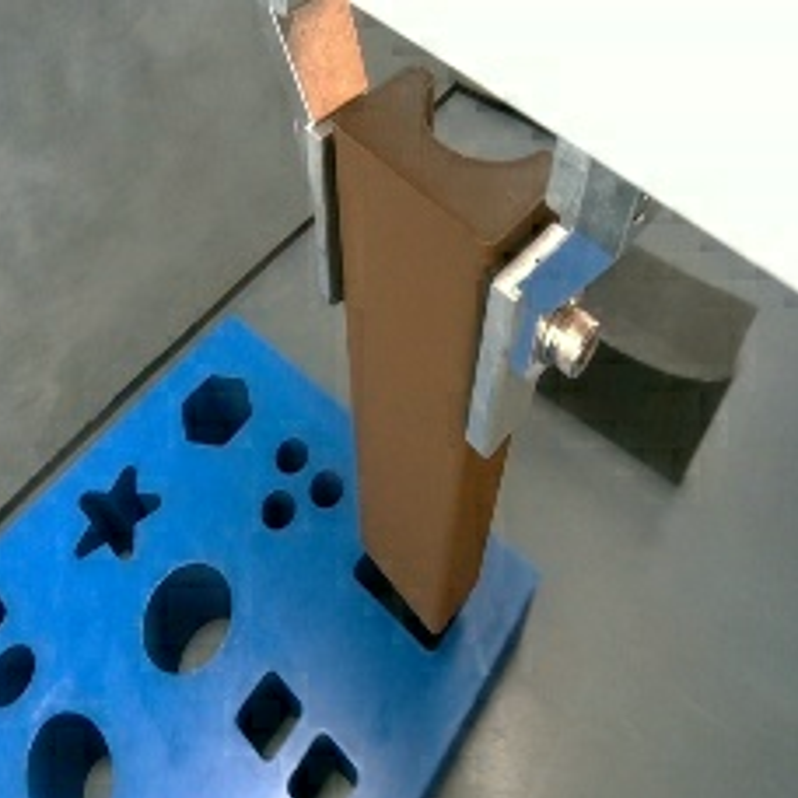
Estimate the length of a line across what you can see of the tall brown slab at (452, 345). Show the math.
Real size ≈ 14.0 cm
Endpoints: (441, 146), (466, 597)
Size in pixels = sqrt((466 - 441)^2 + (597 - 146)^2) = 452 px
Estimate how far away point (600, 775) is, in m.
0.267
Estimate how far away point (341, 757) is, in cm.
24.1
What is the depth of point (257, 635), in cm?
25.6
